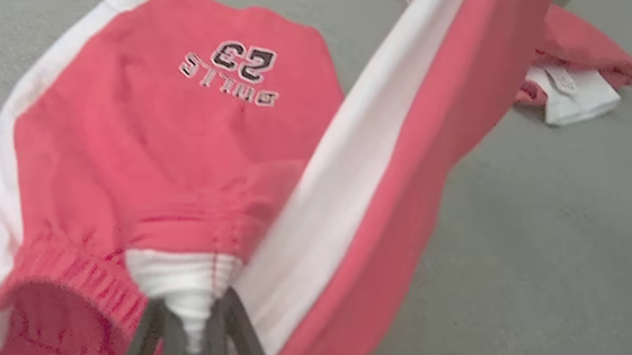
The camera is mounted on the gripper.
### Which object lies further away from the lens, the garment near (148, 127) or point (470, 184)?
Point (470, 184).

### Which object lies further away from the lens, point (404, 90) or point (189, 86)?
Point (189, 86).

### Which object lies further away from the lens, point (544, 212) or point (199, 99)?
Point (544, 212).

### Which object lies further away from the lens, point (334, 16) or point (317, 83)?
Point (334, 16).

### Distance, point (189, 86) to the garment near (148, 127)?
5.1cm.

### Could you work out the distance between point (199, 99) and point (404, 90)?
17.1cm.

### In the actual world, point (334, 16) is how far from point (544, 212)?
20.8cm.

